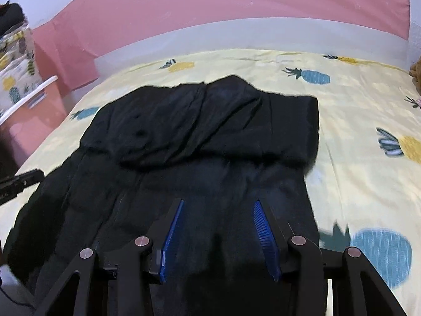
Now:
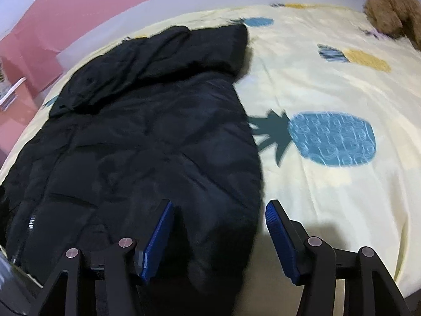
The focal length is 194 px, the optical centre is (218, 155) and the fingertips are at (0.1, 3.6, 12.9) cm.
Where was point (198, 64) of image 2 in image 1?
[274, 156]
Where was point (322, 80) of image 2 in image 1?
[381, 185]
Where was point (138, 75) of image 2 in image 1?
[200, 146]
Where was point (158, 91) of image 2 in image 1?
[223, 176]
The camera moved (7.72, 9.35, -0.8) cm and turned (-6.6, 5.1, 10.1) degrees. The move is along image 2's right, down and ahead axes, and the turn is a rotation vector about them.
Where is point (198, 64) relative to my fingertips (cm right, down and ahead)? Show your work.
Same point in image 1: (274, 156)
Lens distortion: too large to triangulate
Estimated depth ≈ 26.4 cm
Right of the camera ≈ -3.0 cm
Down from the camera ≈ -13.6 cm
Offset = (right, down, depth) − fingertips = (-3.0, -13.6, 26.4) − (0.1, 3.6, 12.9) = (-3.1, -17.2, 13.5) cm
Would closing now pinch that exact spot? no
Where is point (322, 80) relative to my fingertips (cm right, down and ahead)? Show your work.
Same point in image 1: (381, 185)
Lens distortion: too large to triangulate
Estimated depth ≈ 25.4 cm
Right of the camera ≈ 16.3 cm
Down from the camera ≈ -11.7 cm
Offset = (right, down, depth) − fingertips = (16.3, -11.7, 25.4) − (0.1, 3.6, 12.9) = (16.2, -15.3, 12.5) cm
Would closing now pinch that exact spot? no
